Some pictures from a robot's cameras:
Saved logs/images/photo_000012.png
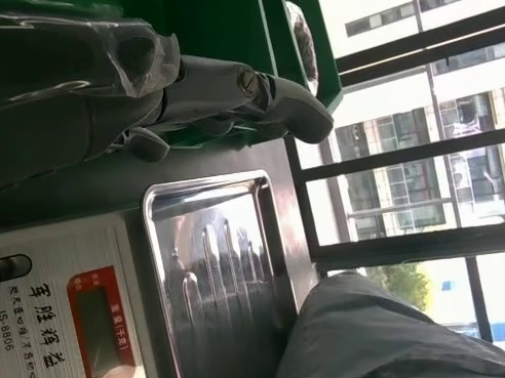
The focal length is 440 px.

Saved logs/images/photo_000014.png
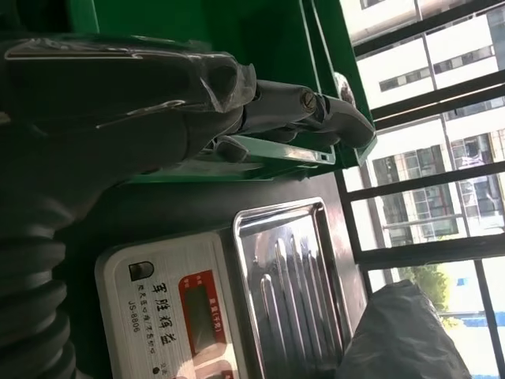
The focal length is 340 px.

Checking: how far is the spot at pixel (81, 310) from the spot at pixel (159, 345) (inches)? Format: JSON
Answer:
{"value_in": 2.2}
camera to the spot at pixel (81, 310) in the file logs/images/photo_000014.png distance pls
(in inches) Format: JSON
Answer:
{"value_in": 9.3}
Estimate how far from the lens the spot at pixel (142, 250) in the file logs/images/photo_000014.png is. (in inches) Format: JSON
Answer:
{"value_in": 9.6}
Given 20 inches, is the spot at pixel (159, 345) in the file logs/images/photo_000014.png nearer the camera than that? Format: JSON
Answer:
{"value": true}
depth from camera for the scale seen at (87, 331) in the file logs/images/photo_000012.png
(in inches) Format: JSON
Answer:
{"value_in": 8.9}
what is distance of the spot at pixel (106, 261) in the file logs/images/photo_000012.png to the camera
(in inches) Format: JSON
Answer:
{"value_in": 9.2}
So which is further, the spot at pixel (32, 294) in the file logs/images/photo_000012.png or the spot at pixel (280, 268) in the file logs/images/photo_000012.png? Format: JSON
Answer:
{"value": "spot at pixel (280, 268) in the file logs/images/photo_000012.png"}
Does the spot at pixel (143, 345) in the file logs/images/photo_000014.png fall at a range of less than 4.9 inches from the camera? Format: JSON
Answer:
{"value": false}
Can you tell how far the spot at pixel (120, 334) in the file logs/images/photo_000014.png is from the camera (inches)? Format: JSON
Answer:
{"value_in": 9.2}
